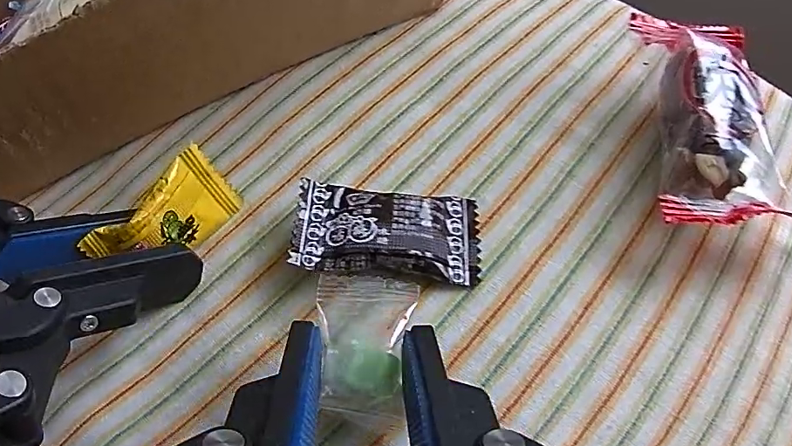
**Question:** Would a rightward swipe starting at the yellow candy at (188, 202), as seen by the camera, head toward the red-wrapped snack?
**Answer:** Yes

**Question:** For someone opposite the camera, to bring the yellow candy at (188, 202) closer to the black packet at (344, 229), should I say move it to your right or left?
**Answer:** Left

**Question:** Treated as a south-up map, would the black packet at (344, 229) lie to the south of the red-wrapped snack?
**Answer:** No

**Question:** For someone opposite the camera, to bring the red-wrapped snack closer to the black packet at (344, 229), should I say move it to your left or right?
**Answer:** Right

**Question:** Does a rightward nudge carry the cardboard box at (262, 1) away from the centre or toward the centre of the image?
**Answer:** Toward the centre

